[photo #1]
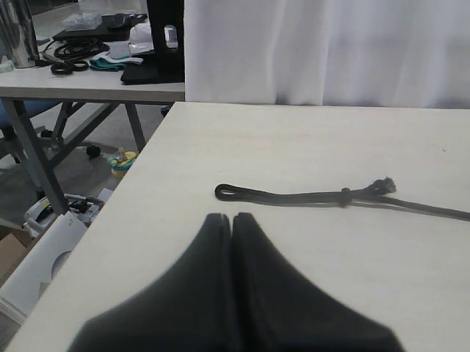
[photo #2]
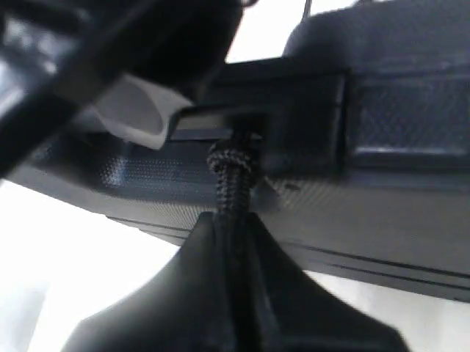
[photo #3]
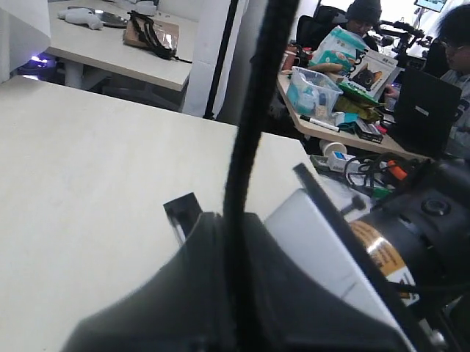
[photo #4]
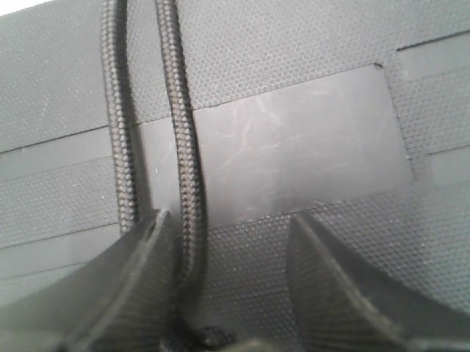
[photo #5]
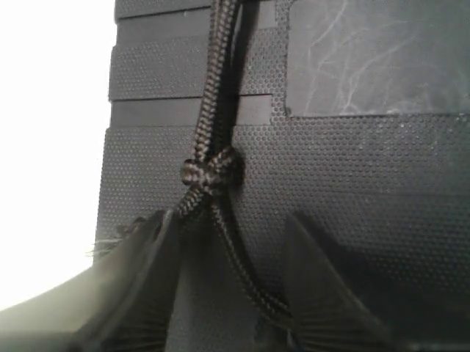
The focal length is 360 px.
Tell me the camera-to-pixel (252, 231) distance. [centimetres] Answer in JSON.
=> {"answer_cm": 12.8}
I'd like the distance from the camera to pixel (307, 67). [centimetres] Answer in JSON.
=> {"answer_cm": 12.5}
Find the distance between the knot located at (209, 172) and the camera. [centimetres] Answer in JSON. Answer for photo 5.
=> {"answer_cm": 12.5}
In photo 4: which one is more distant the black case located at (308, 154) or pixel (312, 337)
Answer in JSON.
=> {"answer": "black case located at (308, 154)"}
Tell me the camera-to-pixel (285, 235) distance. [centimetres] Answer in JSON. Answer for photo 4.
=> {"answer_cm": 12.6}
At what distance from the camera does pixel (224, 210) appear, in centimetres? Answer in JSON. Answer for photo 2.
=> {"answer_cm": 11.2}
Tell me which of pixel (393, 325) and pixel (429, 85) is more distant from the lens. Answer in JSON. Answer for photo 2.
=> {"answer": "pixel (393, 325)"}
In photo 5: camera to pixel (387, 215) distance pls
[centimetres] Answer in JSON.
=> {"answer_cm": 11.3}
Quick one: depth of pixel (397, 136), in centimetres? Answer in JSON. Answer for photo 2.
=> {"answer_cm": 8.6}
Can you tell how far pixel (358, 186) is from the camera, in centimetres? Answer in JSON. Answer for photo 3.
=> {"answer_cm": 110.9}
